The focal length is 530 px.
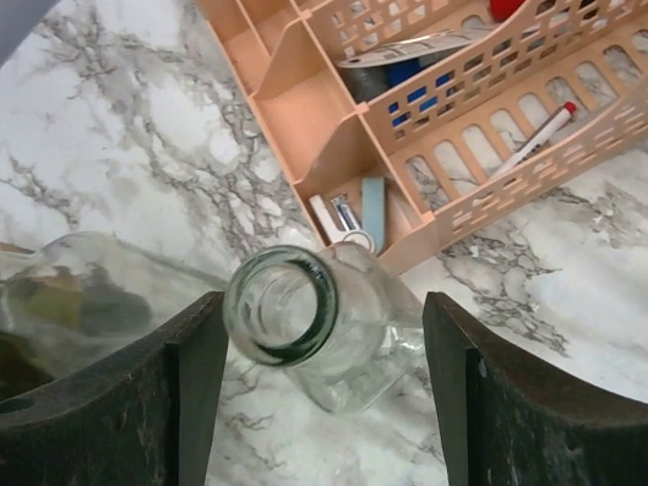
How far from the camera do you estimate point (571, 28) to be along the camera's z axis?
0.349 metres

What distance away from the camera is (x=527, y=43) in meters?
0.338

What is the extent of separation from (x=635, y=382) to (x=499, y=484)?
312 millimetres

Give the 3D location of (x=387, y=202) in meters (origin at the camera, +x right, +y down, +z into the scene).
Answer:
(0.046, -0.029, 0.381)

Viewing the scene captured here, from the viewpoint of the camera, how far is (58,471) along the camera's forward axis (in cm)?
6.4

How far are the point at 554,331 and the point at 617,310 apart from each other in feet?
0.143

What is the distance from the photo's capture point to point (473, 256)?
14.65 inches

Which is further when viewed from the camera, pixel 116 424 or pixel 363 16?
pixel 363 16

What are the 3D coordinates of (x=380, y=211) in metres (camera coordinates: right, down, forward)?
(0.040, -0.022, 0.370)

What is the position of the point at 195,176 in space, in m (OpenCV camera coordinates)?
(-0.104, -0.054, 0.439)

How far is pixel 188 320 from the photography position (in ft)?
0.407

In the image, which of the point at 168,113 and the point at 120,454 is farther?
the point at 168,113

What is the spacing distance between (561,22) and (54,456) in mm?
368

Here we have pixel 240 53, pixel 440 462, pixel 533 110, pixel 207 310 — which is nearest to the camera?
pixel 207 310

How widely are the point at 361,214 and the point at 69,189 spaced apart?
0.261m

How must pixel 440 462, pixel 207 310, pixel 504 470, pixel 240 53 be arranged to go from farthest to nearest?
pixel 240 53 → pixel 440 462 → pixel 207 310 → pixel 504 470

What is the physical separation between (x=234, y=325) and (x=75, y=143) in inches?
16.26

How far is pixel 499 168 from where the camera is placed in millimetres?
367

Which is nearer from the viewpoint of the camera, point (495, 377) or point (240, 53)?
point (495, 377)

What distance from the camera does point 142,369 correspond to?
0.306ft

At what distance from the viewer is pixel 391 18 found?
15.16 inches

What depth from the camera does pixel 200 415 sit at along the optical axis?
119 mm

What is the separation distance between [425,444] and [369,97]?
247 mm
